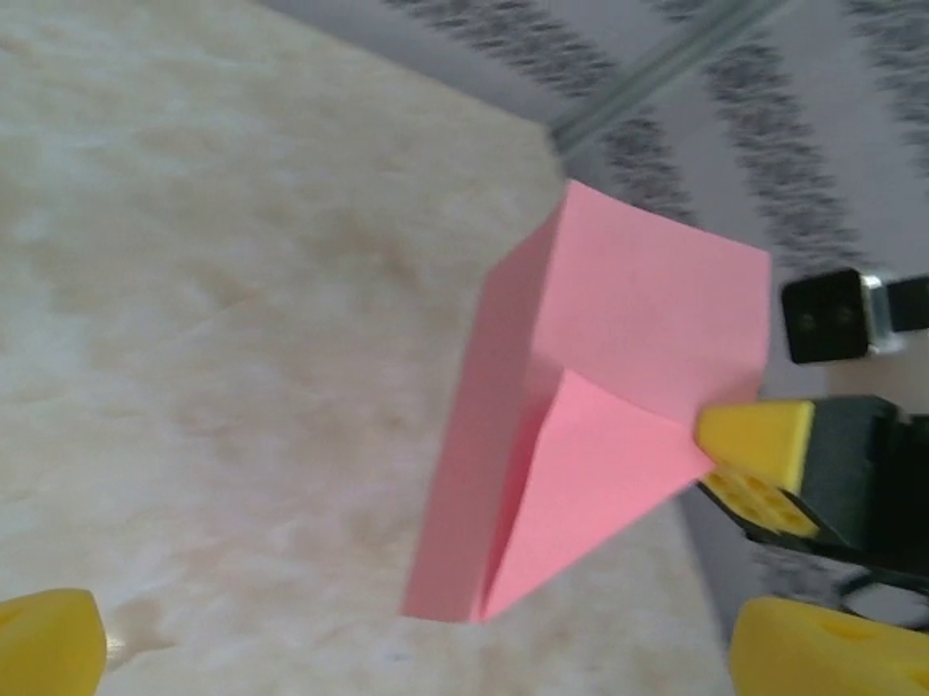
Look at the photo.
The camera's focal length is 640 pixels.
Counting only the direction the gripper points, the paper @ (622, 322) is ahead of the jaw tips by 15.6 cm.
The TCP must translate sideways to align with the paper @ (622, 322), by 7.6 cm to the right.
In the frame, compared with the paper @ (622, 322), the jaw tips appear lower.
